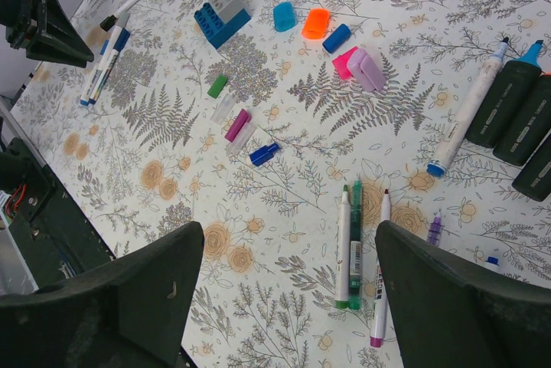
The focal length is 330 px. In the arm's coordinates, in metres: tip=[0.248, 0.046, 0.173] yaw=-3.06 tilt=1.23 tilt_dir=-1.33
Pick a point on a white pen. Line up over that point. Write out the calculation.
White pen: at (448, 145)
Where the gripper would land: (369, 262)
Offset right in the picture: about 0.078 m
Offset up in the picture: about 0.093 m
Picture right, in the arm's axes = (cos(yaw), sin(yaw)) = (cos(-3.06), sin(-3.06)) = (-0.997, -0.082)
Picture up, in the arm's axes = (-sin(yaw), cos(yaw)) = (0.082, -0.997)
Move = offset right * picture right + offset up * picture up = 0.078 * (-0.997, -0.082) + 0.093 * (0.082, -0.997) = (-0.070, -0.099) m
Goal = tip + move = (0.248, 0.046) + (-0.070, -0.099) = (0.178, -0.053) m
Distance to move = sqrt((-0.070)^2 + (-0.099)^2) = 0.121 m
Lined up to begin with (within 0.02 m)? 0.121 >= 0.02, so no
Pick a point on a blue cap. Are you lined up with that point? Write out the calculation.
Blue cap: at (340, 34)
Where the gripper would land: (369, 262)
Offset right in the picture: about -0.009 m
Offset up in the picture: about 0.244 m
Picture right, in the arm's axes = (cos(yaw), sin(yaw)) = (cos(-3.06), sin(-3.06)) = (-0.997, -0.082)
Picture up, in the arm's axes = (-sin(yaw), cos(yaw)) = (0.082, -0.997)
Move = offset right * picture right + offset up * picture up = -0.009 * (-0.997, -0.082) + 0.244 * (0.082, -0.997) = (0.029, -0.243) m
Goal = tip + move = (0.248, 0.046) + (0.029, -0.243) = (0.277, -0.197) m
Distance to move = sqrt(0.029^2 + (-0.243)^2) = 0.245 m
Lined up (within 0.02 m)? 0.245 >= 0.02, so no
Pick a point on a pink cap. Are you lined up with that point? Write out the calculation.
Pink cap: at (243, 118)
Where the gripper would land: (369, 262)
Offset right in the picture: about -0.133 m
Offset up in the picture: about 0.171 m
Picture right, in the arm's axes = (cos(yaw), sin(yaw)) = (cos(-3.06), sin(-3.06)) = (-0.997, -0.082)
Picture up, in the arm's axes = (-sin(yaw), cos(yaw)) = (0.082, -0.997)
Move = offset right * picture right + offset up * picture up = -0.133 * (-0.997, -0.082) + 0.171 * (0.082, -0.997) = (0.147, -0.160) m
Goal = tip + move = (0.248, 0.046) + (0.147, -0.160) = (0.395, -0.114) m
Distance to move = sqrt(0.147^2 + (-0.160)^2) = 0.217 m
Lined up (within 0.02 m)? 0.217 >= 0.02, so no
